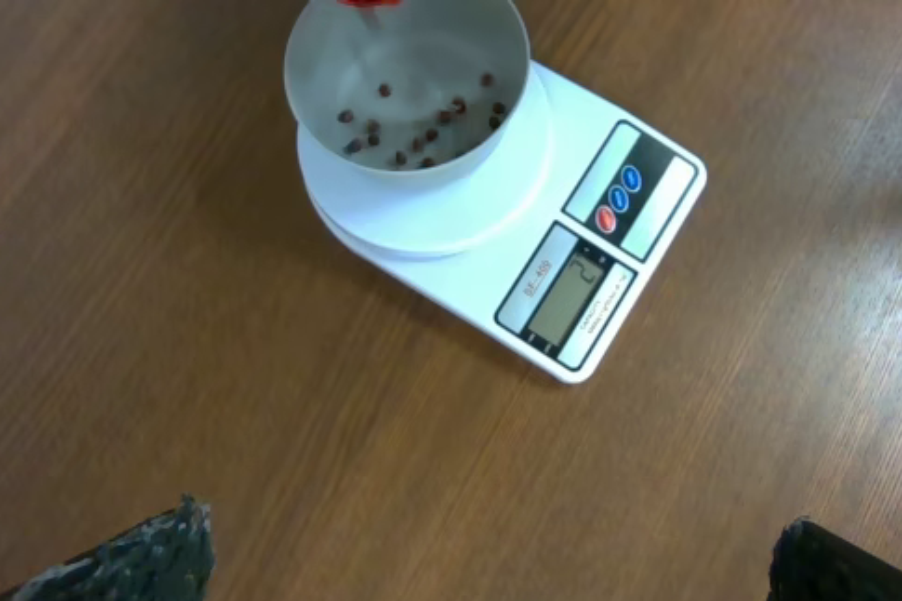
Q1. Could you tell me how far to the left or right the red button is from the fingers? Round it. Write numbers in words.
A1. six centimetres to the right

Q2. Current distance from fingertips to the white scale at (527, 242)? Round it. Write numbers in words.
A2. twenty-six centimetres

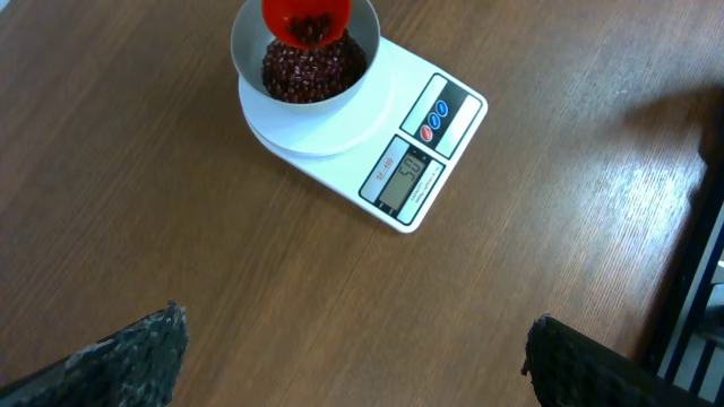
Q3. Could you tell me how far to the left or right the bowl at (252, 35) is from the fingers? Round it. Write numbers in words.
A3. nine centimetres to the left

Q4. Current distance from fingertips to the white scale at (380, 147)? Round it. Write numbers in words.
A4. twenty-six centimetres

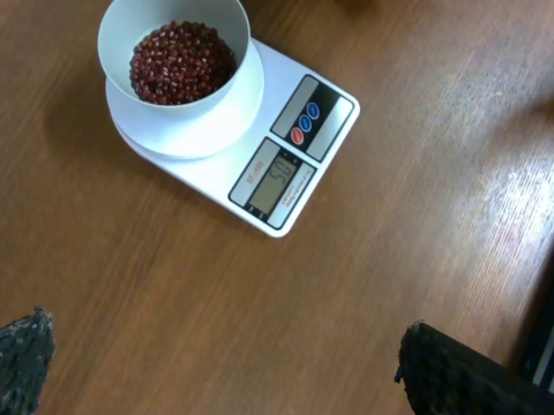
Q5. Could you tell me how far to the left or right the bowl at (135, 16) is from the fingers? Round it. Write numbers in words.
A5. eight centimetres to the left

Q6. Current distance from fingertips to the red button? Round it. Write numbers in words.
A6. twenty-seven centimetres

